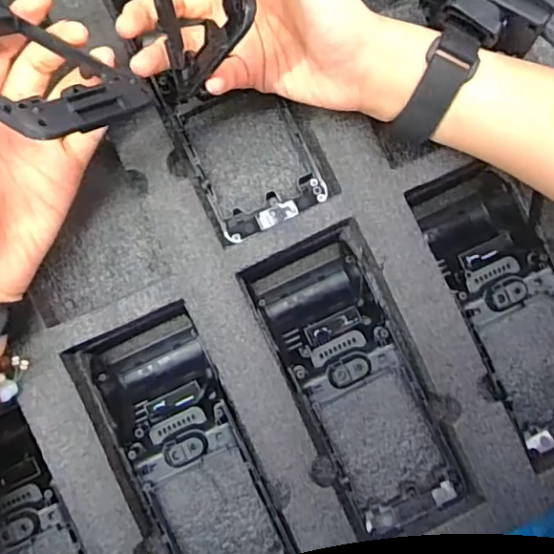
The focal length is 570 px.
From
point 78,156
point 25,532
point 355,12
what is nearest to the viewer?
point 355,12

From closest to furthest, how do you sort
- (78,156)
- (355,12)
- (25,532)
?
(355,12) < (78,156) < (25,532)

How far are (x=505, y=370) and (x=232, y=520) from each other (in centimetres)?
20.2

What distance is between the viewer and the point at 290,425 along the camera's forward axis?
0.347m

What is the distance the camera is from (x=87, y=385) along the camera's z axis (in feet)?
1.200

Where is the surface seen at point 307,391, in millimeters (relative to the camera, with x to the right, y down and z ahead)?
(19, 73, 369)

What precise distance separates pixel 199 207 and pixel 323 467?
0.602ft

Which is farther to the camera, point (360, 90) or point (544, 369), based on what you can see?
point (544, 369)

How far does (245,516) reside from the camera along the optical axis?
367 mm

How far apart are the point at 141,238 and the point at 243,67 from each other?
0.410ft

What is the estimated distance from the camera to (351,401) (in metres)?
0.373

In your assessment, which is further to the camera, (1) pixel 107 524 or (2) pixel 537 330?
(2) pixel 537 330

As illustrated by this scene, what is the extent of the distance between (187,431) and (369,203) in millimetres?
184

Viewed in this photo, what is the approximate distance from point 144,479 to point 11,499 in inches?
3.35

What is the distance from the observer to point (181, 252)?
349 mm

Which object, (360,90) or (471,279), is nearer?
(360,90)

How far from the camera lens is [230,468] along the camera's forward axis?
14.48 inches

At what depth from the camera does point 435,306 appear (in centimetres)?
35.4

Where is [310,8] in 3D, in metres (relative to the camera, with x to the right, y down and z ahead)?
(0.017, -0.133, 0.285)

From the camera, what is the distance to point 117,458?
1.171 feet

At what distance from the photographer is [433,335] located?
353 mm

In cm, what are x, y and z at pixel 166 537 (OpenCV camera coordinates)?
(-6.9, 16.2, 35.8)

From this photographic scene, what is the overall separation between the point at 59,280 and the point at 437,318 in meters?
0.241
